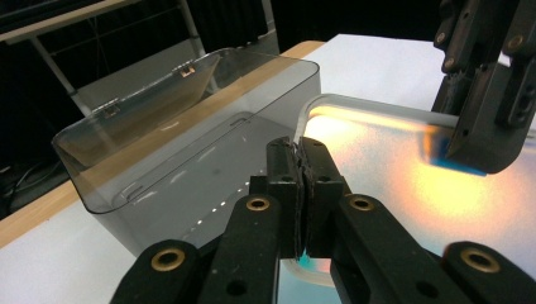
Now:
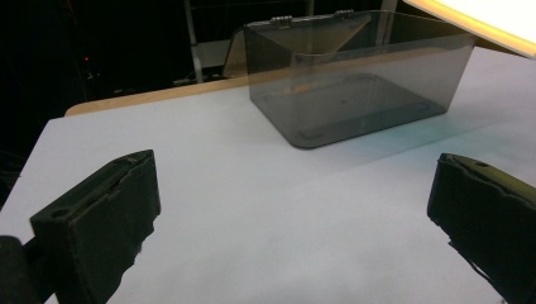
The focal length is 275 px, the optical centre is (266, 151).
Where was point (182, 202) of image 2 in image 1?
out of view
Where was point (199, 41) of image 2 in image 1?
[78, 86]
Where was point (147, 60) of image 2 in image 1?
[23, 128]
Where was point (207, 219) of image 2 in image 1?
out of view
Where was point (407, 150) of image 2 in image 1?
hidden
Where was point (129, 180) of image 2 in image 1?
on the gripper
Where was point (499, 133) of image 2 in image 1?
hidden
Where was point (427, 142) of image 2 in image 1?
hidden
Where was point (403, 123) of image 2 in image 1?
hidden
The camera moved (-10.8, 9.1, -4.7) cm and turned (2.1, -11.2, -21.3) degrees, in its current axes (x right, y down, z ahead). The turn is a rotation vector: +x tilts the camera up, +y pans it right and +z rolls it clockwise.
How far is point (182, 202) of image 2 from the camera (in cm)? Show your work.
Same point in image 1: out of view, so can't triangulate
Depth ≈ 22.8 cm
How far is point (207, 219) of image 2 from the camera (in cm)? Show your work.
Same point in image 1: out of view, so can't triangulate
Depth ≈ 21.2 cm
